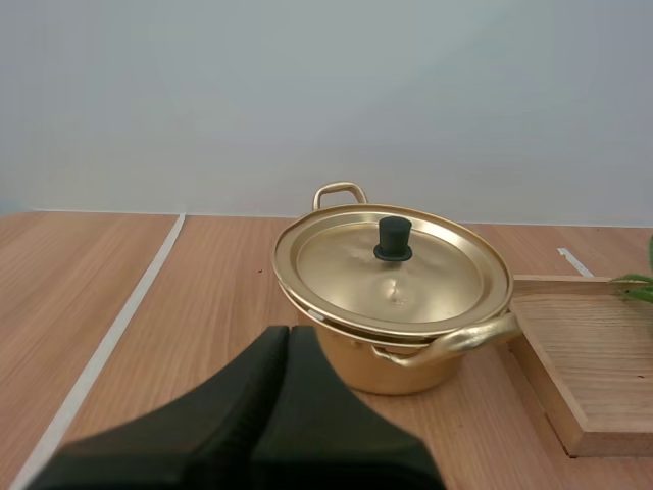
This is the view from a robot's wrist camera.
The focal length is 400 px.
Please report the distance between the lens and pixel (147,270).

The depth is 38.6 centimetres.

From the camera, how far is pixel (533,135)?

Approximately 45.1 centimetres.

Depth to pixel (174,423), please.

Looks like 6.2 centimetres.

What is the depth value of pixel (347,275)?

About 27.0 centimetres from the camera.

Not the pixel distance, the real one: how far is pixel (427,74) from pixel (347,275)?

About 26.0 centimetres apart.

Pixel (444,270) — depth?

Estimated at 27.8 centimetres.

